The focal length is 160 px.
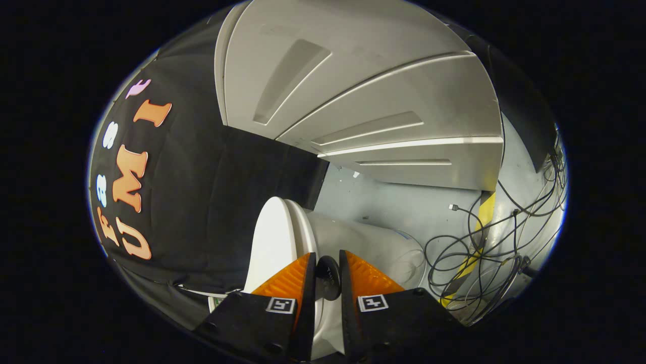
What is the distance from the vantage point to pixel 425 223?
1.152 ft

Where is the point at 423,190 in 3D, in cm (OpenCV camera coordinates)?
(26.3, 1.7, 39.2)

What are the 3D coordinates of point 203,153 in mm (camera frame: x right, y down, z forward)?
(-668, -197, 667)

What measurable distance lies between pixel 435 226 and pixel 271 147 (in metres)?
0.918

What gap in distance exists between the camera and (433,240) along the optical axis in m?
0.309

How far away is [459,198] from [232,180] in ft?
3.340

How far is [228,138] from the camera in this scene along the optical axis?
74.0 centimetres

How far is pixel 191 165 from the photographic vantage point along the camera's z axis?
2.083 feet

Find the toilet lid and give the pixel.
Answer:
[270, 242]

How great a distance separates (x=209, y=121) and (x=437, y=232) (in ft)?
3.581

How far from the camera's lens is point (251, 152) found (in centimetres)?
84.4

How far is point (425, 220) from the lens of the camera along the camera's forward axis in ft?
1.168

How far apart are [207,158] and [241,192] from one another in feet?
1.031

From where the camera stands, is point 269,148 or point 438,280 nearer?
point 438,280

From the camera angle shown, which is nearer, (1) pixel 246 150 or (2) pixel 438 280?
(2) pixel 438 280

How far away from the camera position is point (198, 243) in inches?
29.45

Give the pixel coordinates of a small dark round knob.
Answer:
(328,283)

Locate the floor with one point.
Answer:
(404, 202)

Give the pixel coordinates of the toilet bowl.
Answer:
[373,242]

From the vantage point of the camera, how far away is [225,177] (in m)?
0.791
